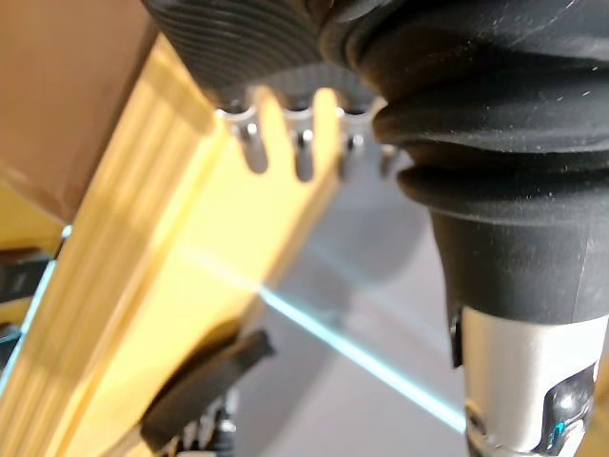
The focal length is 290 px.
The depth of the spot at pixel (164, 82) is 15.2 centimeters.
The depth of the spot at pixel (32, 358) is 18.3 centimeters.
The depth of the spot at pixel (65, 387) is 18.0 centimeters.
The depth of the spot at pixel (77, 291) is 17.3 centimeters.
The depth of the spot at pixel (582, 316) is 6.0 centimeters.
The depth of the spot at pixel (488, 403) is 7.8 centimeters.
